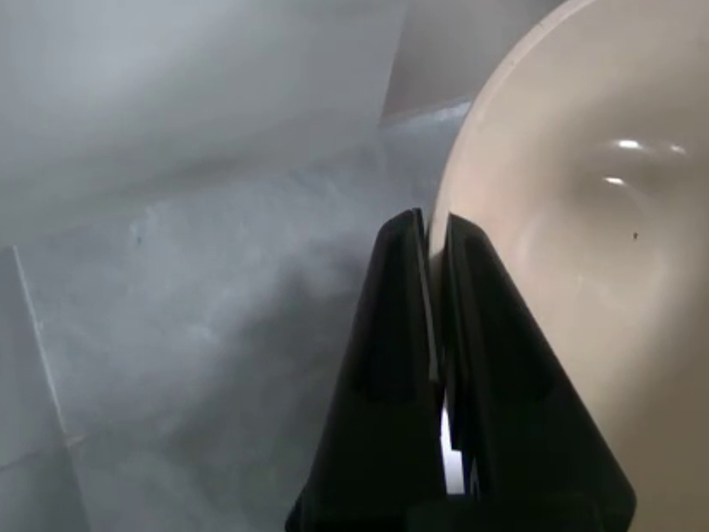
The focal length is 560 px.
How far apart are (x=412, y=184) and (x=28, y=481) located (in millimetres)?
488

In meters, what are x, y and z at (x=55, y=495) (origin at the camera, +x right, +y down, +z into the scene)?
(-0.305, 0.235, 0.592)

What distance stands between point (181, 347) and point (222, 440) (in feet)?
0.38

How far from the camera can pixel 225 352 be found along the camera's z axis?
2.052 feet

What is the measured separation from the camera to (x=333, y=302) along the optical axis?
634 mm

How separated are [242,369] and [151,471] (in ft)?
0.49

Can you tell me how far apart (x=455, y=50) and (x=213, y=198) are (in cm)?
29.6

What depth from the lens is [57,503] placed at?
59.2cm

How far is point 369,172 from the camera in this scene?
2.021 feet

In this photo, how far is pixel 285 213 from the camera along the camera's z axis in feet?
2.02

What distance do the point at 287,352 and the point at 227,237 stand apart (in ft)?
0.47

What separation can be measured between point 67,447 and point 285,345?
0.26m

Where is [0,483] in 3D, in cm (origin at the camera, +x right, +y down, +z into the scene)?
(-31.6, 19.5, 52.1)

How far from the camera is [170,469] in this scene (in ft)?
2.09

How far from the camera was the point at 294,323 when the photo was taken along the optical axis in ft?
2.08

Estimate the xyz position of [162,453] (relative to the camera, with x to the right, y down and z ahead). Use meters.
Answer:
(-0.212, 0.208, 0.635)

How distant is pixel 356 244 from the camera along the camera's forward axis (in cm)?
62.4

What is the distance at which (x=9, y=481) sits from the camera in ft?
1.75
